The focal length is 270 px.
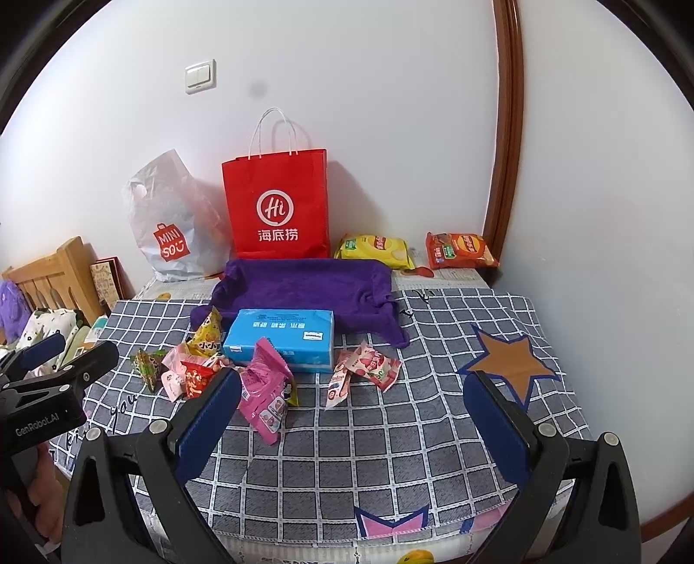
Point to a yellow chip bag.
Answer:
[375,250]

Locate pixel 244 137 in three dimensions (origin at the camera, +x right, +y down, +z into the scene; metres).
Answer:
(-0.273, -0.398, 0.549)

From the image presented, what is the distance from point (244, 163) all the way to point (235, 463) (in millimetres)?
548

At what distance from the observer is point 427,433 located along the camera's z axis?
0.961 feet

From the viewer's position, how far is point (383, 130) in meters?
0.57

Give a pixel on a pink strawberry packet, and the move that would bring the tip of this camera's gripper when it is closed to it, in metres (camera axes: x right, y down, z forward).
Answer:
[373, 364], offset (0.028, 0.060, 0.235)

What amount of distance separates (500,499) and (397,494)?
4.91 inches

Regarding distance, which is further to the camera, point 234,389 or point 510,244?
point 510,244

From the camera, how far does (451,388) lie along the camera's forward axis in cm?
35.2

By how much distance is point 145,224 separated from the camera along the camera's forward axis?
0.49 m

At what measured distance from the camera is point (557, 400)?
1.004 feet

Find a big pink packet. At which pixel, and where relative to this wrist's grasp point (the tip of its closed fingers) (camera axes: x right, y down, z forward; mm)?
(267, 388), offset (-100, 72, 157)

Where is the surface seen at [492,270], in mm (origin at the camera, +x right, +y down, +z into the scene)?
(433, -78, 745)

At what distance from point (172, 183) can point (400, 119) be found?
558 mm

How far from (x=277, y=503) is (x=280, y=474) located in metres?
0.04

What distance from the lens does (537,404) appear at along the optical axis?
12.06 inches

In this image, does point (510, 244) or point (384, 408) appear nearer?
point (384, 408)

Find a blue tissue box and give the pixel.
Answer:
[283,340]

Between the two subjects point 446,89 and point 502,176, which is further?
point 502,176

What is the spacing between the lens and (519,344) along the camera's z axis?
420 millimetres

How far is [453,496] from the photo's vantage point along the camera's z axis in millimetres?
220

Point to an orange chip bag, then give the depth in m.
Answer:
(460,251), 0.660 m
